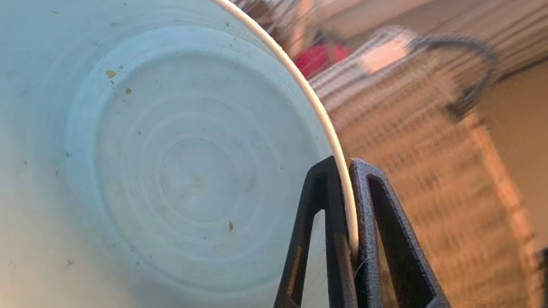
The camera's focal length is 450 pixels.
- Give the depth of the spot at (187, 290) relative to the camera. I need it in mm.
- approximately 185 millimetres
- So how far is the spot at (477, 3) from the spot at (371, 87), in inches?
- approximately 32.8 inches
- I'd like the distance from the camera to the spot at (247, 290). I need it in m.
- approximately 0.179 metres
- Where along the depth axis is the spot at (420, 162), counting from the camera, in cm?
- approximately 47.0 centimetres
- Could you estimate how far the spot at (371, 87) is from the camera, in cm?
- approximately 51.1 centimetres
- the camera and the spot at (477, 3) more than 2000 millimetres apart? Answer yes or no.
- no
